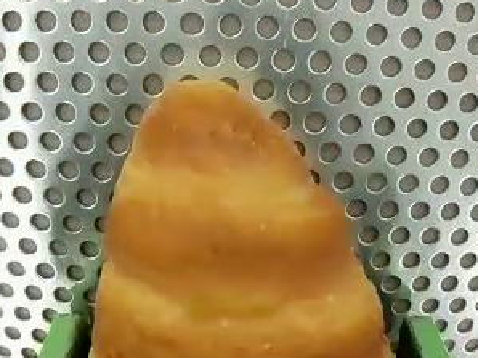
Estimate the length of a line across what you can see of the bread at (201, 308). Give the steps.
True size ≈ 5.6 cm
Endpoints: (97, 308), (379, 308)
Size in pixels = 379 − 97 = 282 px
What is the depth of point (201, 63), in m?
0.13
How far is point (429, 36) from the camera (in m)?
0.12
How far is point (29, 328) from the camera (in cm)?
14.9
